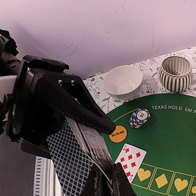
Prompt: Estimate the straight-line distance from the gripper tips to the orange disc near <118, 134>.
a) 0.27 m
b) 0.17 m
Response: a)

Prompt: Tell the distance of the fingers tips to the white bowl near <123, 81>.
a) 0.18 m
b) 0.36 m
Response: b)

